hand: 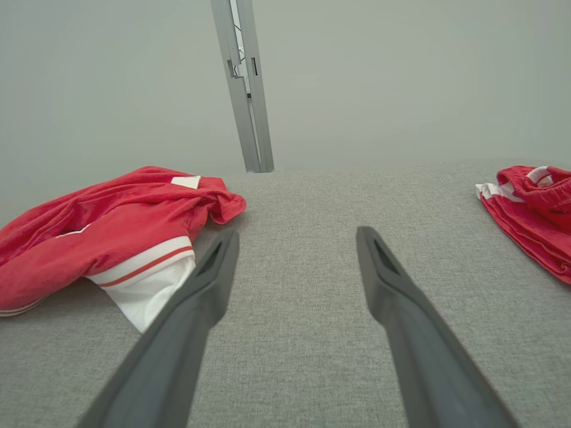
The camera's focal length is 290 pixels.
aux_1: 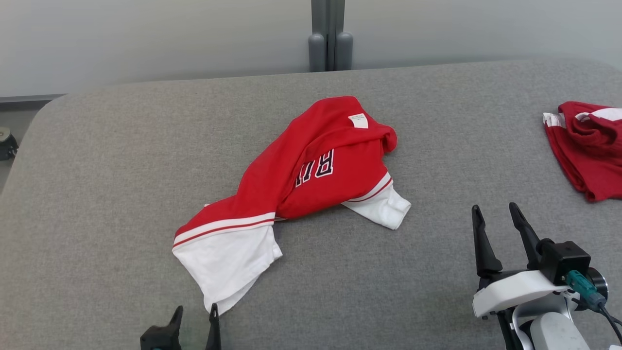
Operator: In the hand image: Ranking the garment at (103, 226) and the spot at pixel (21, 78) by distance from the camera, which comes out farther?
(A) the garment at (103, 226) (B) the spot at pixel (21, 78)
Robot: (B)
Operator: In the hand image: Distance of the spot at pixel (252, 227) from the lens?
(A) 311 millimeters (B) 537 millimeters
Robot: (A)
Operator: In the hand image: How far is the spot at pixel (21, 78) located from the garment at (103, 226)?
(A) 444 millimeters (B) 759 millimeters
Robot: (B)
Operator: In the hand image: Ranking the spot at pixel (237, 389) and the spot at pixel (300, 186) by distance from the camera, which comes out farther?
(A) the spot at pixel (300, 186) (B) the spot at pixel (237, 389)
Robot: (A)
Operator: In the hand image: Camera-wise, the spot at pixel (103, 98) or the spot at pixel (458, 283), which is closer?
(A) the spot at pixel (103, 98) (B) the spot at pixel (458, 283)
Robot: (B)
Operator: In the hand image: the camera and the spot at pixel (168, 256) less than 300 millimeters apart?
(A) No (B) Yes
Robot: (B)
